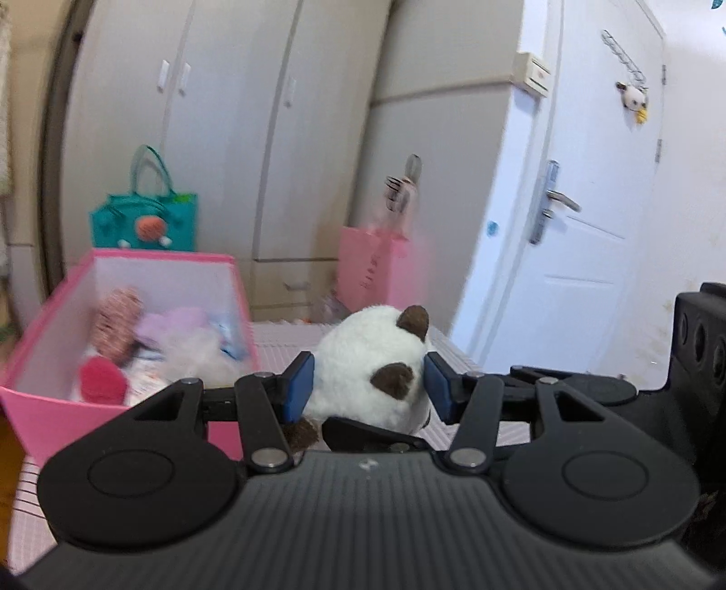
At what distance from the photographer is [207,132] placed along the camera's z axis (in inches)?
35.39

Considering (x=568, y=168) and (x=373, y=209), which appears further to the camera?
(x=373, y=209)

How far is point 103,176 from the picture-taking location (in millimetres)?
762

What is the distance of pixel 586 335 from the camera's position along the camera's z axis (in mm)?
1114

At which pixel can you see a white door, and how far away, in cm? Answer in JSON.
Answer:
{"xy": [586, 254], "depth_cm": 92.3}

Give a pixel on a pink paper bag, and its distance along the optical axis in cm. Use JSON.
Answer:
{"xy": [377, 268], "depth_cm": 97.1}

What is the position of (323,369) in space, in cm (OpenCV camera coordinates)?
(-2.0, 4.1, 15.0)

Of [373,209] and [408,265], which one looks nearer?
[408,265]

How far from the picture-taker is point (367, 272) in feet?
3.391

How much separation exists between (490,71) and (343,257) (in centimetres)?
72.8

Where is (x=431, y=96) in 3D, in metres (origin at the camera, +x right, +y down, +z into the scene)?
(0.192, -0.541, 0.885)

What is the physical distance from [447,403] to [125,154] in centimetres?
109.4

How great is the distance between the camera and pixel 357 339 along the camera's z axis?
0.155m

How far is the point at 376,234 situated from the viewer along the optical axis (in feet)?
3.380

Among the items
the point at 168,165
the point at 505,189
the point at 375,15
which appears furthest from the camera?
the point at 375,15

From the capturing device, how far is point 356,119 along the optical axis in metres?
1.147

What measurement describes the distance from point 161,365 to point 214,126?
859 millimetres

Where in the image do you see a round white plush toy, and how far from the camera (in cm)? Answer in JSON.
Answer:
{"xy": [363, 363], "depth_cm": 14.6}

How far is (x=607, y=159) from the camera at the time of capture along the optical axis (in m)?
0.816

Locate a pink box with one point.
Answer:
[27,400]

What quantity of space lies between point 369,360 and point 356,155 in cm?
117.3
